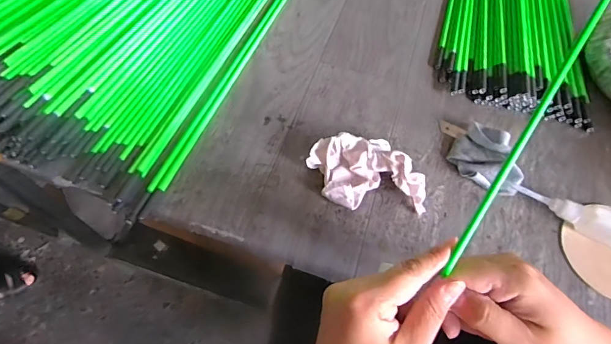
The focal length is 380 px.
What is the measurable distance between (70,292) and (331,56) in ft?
3.565

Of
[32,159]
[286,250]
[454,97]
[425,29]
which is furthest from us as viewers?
[425,29]

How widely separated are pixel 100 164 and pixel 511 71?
20.53 inches

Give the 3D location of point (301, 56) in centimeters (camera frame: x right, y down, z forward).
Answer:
(-0.5, -16.4, 53.7)

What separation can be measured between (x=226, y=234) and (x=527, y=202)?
337 mm

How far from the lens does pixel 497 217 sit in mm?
420

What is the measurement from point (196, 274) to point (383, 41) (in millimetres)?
770

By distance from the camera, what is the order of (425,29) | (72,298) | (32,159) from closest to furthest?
(32,159) → (425,29) → (72,298)

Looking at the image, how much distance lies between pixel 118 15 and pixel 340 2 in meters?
0.326

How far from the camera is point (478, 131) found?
45.3 cm

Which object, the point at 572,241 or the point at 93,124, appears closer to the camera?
the point at 572,241

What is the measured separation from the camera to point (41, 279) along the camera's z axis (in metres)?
1.184

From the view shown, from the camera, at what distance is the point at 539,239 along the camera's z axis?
40.6cm

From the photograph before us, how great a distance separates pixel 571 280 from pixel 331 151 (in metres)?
0.279

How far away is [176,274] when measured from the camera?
1.010m

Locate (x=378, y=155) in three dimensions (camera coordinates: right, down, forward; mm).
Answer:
(79, -18, 412)

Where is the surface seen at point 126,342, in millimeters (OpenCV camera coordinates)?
(-505, 480, 1073)

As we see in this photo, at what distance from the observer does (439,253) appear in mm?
240

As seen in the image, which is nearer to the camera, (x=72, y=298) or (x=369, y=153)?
(x=369, y=153)

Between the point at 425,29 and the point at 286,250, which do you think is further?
the point at 425,29

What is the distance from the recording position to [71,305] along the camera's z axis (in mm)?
1129

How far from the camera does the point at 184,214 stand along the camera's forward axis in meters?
0.419

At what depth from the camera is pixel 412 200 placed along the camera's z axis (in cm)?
42.2
